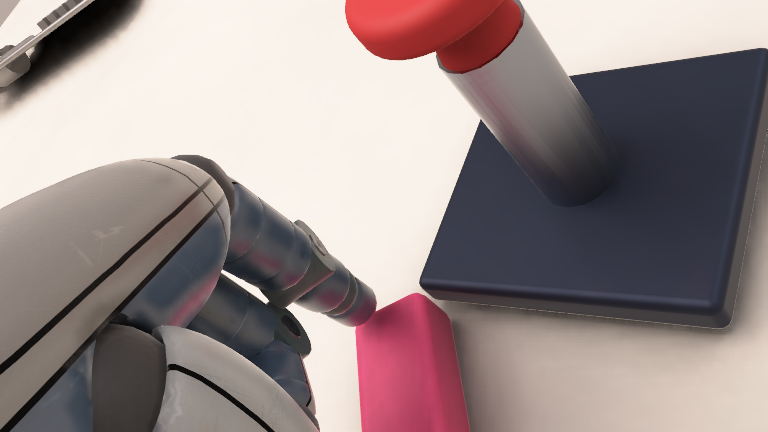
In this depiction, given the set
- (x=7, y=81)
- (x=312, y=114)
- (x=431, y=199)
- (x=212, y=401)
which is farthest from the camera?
(x=7, y=81)

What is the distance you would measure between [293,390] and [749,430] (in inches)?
3.92

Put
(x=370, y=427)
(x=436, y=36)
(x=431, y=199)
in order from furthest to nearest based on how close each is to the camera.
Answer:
(x=431, y=199) > (x=370, y=427) > (x=436, y=36)

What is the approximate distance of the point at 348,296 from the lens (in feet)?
0.619

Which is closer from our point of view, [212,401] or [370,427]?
[212,401]

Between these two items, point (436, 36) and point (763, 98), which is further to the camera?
point (763, 98)

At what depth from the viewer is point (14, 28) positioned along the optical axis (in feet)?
2.995

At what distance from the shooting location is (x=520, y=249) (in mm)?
202

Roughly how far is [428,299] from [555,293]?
0.040m

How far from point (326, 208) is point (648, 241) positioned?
14.6 cm

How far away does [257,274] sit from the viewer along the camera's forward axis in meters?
0.152

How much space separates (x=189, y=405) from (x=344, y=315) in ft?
0.383

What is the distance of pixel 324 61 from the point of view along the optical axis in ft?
1.191

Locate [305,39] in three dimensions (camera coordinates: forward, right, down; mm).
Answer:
(390, -43, -97)

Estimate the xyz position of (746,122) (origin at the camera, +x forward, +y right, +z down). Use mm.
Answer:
(180, 92, -24)

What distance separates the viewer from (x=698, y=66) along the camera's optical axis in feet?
0.653

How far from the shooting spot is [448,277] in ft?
0.697

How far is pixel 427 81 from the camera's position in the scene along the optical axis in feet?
0.981

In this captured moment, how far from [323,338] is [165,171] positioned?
5.80 inches

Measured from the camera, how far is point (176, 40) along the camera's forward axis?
1.692 ft

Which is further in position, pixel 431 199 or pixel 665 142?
pixel 431 199

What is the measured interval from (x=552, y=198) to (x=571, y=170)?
0.015 metres

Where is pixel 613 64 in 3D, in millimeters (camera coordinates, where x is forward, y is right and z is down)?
(239, 77, -51)
